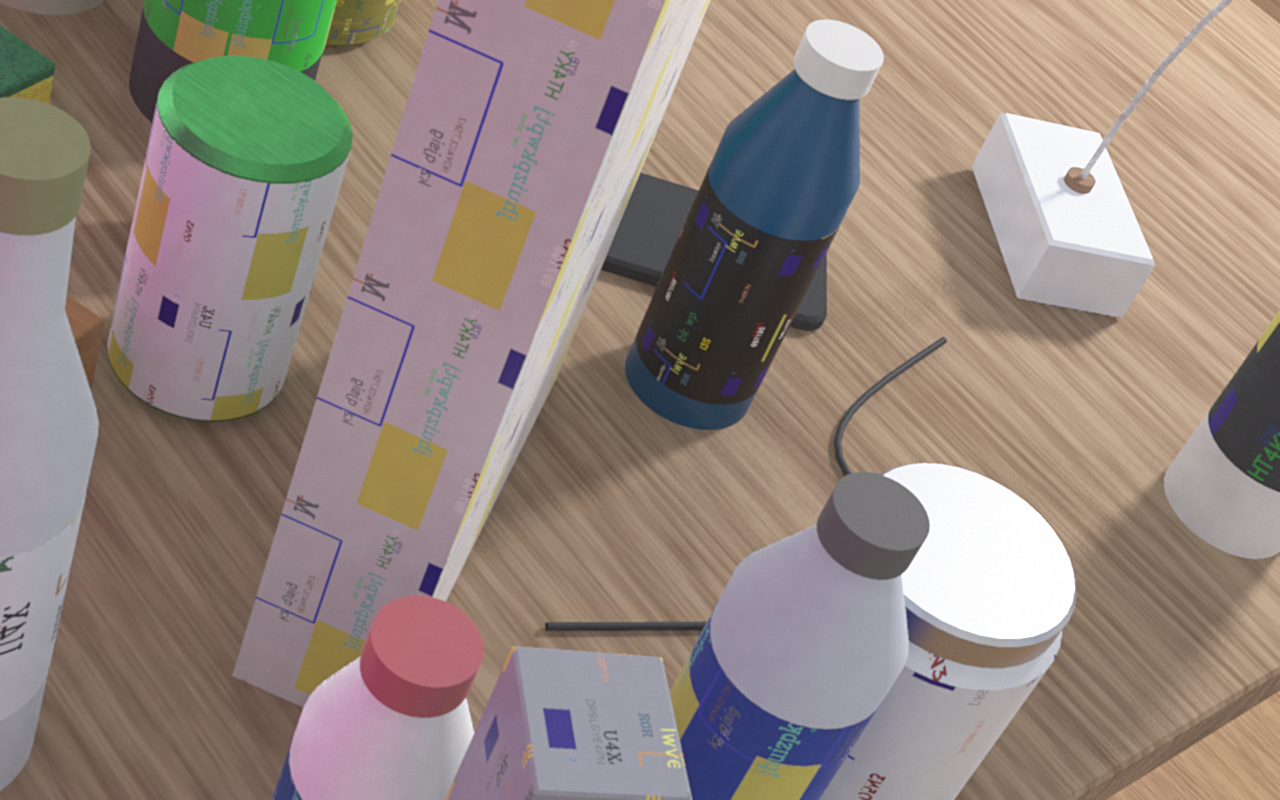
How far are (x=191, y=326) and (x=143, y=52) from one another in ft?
0.62

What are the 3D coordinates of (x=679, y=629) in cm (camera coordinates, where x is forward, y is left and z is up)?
(75.9, -1.4, -8.4)

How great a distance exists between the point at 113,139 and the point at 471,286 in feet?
1.16

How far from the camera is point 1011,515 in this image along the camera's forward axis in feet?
2.30

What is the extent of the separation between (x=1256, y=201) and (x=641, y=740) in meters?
0.74

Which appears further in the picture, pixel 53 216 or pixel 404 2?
pixel 404 2

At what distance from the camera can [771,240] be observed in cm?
77.7

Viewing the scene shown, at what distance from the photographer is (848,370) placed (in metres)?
0.90

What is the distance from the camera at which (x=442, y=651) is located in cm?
53.6

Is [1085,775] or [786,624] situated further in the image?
[1085,775]

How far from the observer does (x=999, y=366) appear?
0.94 metres

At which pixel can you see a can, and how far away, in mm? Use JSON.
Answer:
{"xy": [226, 236], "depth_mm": 695}

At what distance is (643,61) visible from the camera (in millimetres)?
509

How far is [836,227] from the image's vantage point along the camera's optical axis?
2.586ft

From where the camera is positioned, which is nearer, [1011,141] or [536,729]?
[536,729]

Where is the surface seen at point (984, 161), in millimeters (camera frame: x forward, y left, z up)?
(1037, -172, 119)

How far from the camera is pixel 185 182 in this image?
0.69 meters

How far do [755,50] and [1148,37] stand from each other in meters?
0.28
